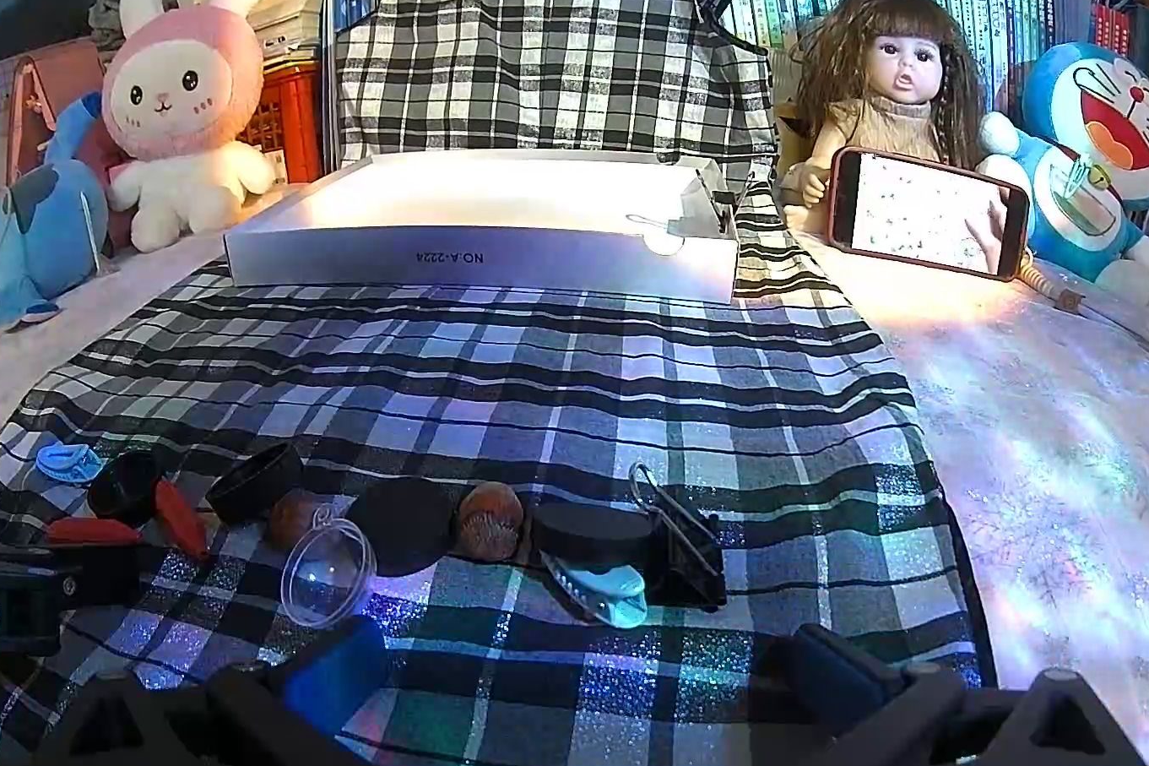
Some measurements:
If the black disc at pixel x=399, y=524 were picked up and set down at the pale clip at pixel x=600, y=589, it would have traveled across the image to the right.
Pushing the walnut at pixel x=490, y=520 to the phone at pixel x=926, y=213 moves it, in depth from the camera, farther
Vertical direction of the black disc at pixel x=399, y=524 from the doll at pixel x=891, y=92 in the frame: down
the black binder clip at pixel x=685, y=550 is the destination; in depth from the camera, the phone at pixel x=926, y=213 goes closer
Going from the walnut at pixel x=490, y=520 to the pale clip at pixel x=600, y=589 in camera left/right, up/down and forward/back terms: 30 mm to the right, 16 mm down and 15 mm back.
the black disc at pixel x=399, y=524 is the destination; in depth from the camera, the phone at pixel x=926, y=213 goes closer
